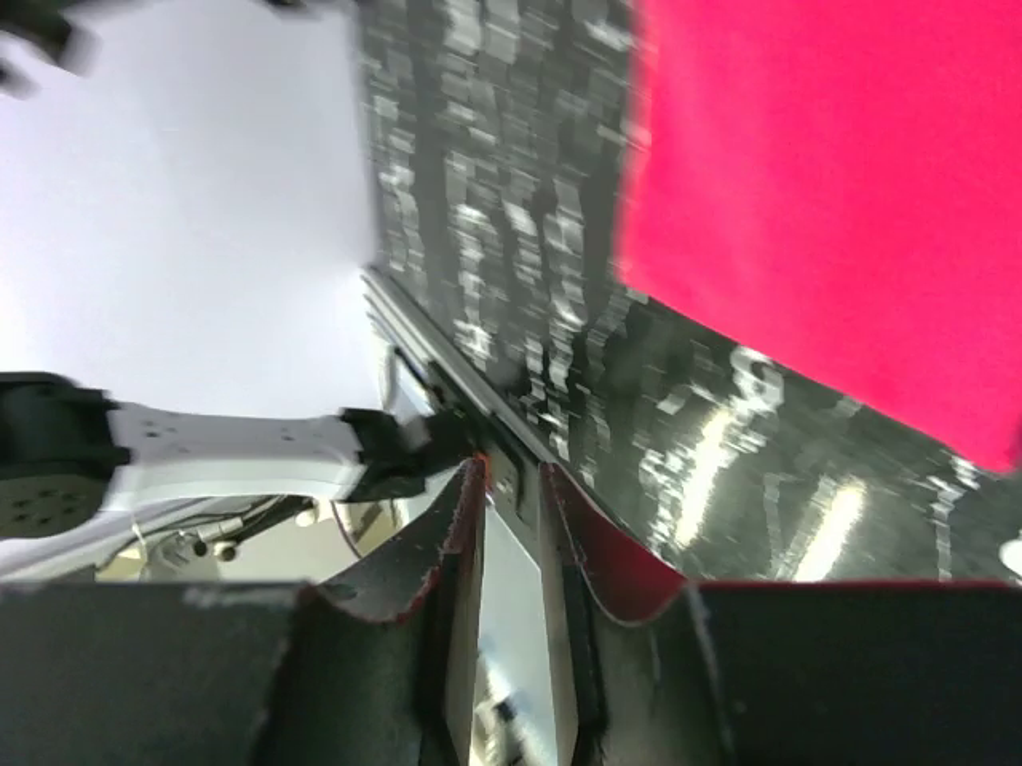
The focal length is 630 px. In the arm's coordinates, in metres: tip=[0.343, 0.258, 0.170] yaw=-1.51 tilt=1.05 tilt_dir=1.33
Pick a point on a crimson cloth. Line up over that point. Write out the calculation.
Crimson cloth: pixel (821, 208)
Going straight down, the gripper lands at: (887, 312)
Gap right in the picture: about -0.035 m
Gap up in the picture: about 0.026 m
Picture right, in the arm's axes = (cos(yaw), sin(yaw)) = (cos(-1.51), sin(-1.51)) = (0.061, -0.998)
Picture up, in the arm's axes = (-sin(yaw), cos(yaw)) = (0.998, 0.061)
Move = gap right * picture right + gap up * picture up = -0.035 * (0.061, -0.998) + 0.026 * (0.998, 0.061) = (0.024, 0.037) m
New position = tip + move = (0.343, 0.258) + (0.024, 0.037) = (0.367, 0.295) m
Distance to move = sqrt(0.024^2 + 0.037^2) = 0.044 m
Already lined up (within 0.02 m)? 0.044 >= 0.02, so no
